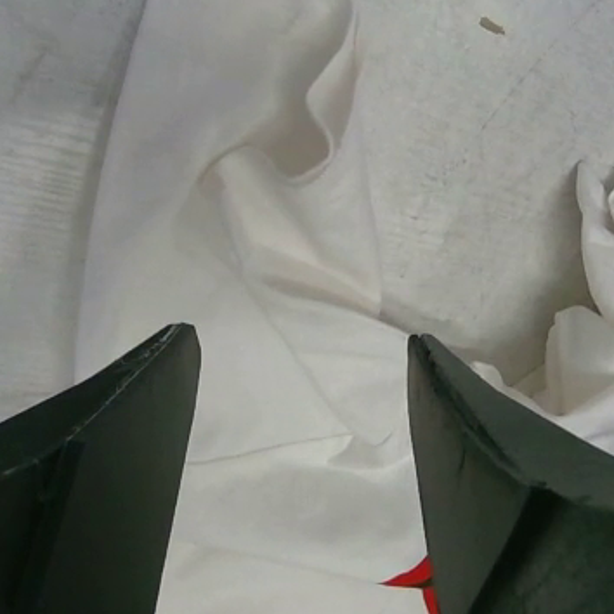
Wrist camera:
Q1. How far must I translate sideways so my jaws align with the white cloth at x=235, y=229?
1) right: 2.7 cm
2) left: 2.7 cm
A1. 2

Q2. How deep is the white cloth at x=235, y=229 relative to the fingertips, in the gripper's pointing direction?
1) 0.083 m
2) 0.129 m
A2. 1

